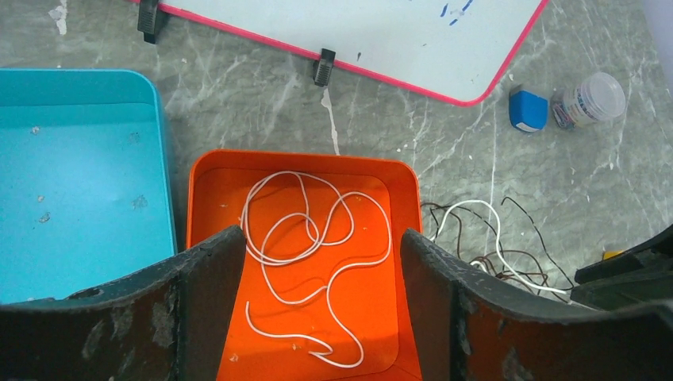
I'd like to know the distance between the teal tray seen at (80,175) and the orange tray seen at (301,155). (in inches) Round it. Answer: 7
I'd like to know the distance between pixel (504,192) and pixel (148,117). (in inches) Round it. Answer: 15
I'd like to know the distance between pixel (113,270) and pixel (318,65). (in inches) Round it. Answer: 9
